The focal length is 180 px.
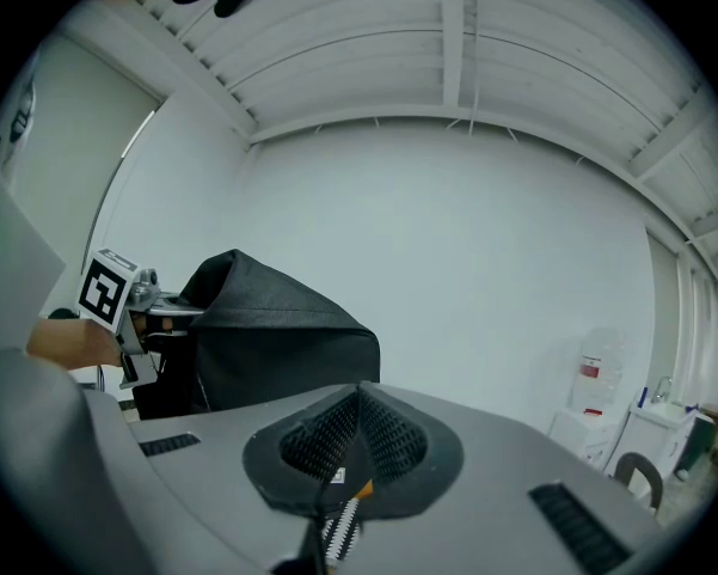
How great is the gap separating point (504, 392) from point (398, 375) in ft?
2.217

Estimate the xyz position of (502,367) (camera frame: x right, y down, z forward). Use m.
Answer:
(0.853, 0.469, 0.856)

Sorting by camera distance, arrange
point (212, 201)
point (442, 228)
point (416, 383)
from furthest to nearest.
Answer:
point (212, 201) → point (442, 228) → point (416, 383)

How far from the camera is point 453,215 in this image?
1.086 meters

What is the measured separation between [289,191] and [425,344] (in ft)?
5.364

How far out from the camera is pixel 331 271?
48.15 inches

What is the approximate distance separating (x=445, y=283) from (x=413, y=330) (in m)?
0.337

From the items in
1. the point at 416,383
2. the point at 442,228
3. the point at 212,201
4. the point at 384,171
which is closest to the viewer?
the point at 416,383

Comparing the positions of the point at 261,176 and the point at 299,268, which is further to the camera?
the point at 261,176

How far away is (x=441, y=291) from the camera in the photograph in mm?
1029

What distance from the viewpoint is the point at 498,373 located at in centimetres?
85.5

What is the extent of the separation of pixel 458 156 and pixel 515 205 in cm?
57.6

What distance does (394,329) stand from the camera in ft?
3.461

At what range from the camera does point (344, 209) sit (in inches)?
50.68

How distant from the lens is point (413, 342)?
1014mm

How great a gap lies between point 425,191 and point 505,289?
83.8cm

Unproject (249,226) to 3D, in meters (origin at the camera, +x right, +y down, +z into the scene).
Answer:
(-1.038, -0.584, 1.517)

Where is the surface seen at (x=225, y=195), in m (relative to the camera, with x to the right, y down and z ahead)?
(-1.445, -1.010, 1.581)

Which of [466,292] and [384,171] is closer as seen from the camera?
[466,292]

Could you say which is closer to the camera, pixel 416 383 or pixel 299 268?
pixel 416 383

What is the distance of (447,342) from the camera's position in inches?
38.14

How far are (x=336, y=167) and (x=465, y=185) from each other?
1035mm

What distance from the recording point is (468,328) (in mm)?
951
